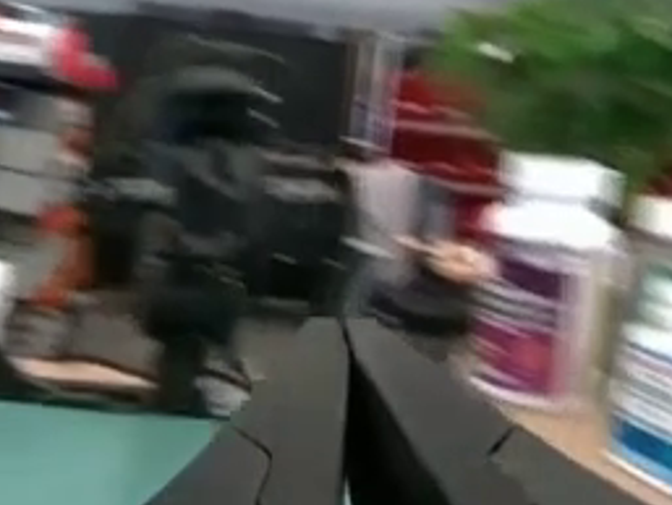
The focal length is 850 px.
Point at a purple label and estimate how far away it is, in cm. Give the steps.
Position in the image: (516, 328)
Endpoints: (516, 390), (527, 251)
Span in the image = √((527 − 516)² + (390 − 251)²) = 139 px
Actual span ≈ 7.3 cm
Distance from the camera = focal length × actual span / span in the image = 850 × 7.3 / 139 = 44.6 cm
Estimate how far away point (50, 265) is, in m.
2.94
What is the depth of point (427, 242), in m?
3.18
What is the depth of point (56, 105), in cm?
284.5
